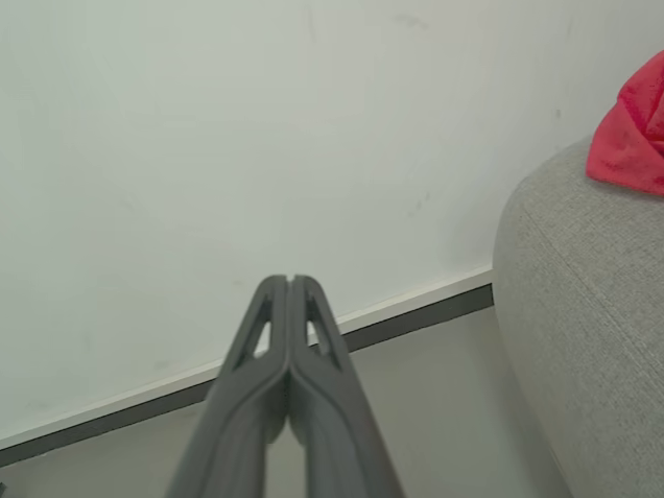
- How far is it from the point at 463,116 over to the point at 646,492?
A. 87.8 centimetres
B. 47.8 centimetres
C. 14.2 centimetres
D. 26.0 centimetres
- B. 47.8 centimetres
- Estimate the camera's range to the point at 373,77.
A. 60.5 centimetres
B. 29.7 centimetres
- A. 60.5 centimetres
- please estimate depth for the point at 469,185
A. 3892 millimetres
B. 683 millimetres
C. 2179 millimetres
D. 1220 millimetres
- B. 683 millimetres
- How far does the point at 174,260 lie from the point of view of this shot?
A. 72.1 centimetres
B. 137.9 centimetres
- A. 72.1 centimetres
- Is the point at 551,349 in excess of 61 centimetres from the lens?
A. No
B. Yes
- A. No
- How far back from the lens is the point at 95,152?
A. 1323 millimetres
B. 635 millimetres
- B. 635 millimetres
